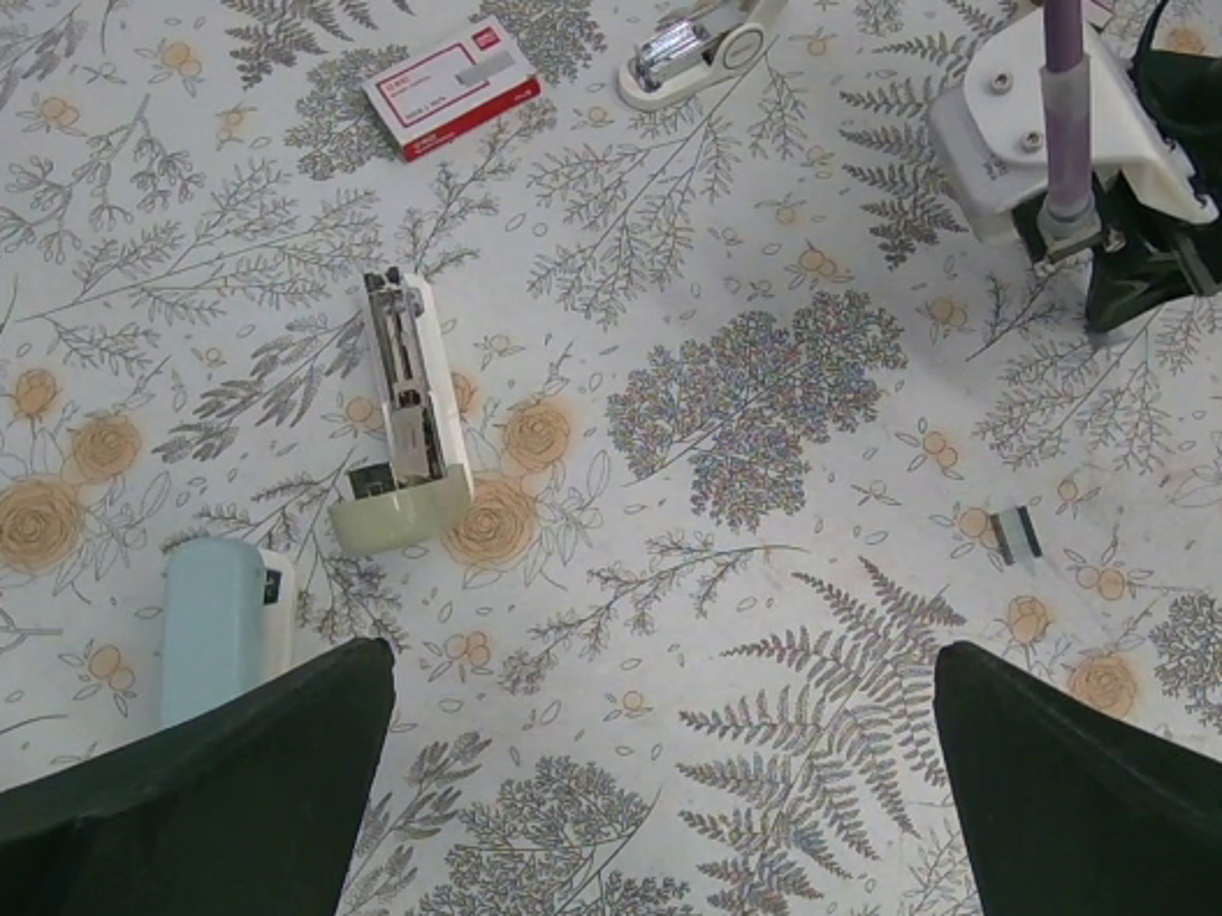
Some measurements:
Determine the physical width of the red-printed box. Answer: approx. 3.8 centimeters
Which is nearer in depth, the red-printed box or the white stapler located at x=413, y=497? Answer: the white stapler
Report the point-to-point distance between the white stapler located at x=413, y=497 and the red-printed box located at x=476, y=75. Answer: approx. 22.0 centimeters
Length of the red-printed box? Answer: approx. 6.7 centimeters
